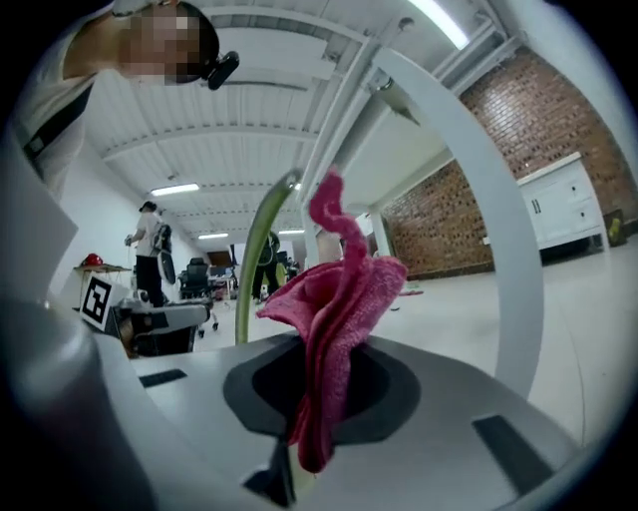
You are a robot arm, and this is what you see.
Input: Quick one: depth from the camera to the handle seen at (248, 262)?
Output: 0.16 meters
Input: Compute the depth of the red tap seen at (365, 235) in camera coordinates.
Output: not visible
